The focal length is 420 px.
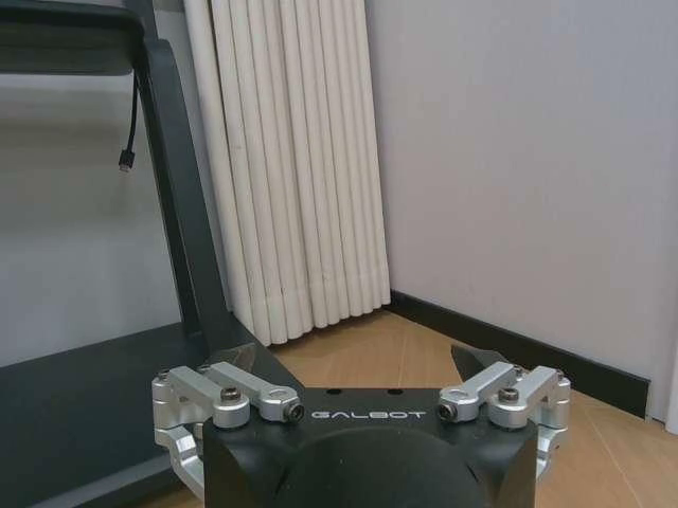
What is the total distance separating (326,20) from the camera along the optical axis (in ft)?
2.643

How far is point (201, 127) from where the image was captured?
76.1cm

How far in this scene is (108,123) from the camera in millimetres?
769

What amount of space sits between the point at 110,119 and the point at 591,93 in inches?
31.49

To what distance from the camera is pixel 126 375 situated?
649mm

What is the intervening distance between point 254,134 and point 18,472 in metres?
0.598

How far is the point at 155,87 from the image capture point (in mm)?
561

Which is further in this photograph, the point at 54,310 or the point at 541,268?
the point at 54,310

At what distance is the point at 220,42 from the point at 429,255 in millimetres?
575

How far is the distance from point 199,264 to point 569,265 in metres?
0.563

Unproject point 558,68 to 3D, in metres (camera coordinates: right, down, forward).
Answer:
(0.327, -0.275, 0.596)

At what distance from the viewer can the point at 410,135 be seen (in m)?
0.863

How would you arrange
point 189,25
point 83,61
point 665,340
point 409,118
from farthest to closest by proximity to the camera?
point 409,118 → point 189,25 → point 83,61 → point 665,340

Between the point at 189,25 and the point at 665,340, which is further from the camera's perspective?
the point at 189,25

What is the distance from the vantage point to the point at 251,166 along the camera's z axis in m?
0.775

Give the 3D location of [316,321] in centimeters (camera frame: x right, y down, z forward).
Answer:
(-3.8, 14.0, 90.3)

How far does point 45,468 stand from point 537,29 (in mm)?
862

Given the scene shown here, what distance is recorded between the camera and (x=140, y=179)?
2.669 feet

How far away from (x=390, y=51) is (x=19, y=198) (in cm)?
75.3

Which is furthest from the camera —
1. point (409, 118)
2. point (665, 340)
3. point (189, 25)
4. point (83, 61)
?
point (409, 118)

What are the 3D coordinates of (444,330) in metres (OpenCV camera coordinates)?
(0.239, 0.160, 0.894)

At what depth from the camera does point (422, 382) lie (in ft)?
2.364

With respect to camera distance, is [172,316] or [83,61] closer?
[83,61]
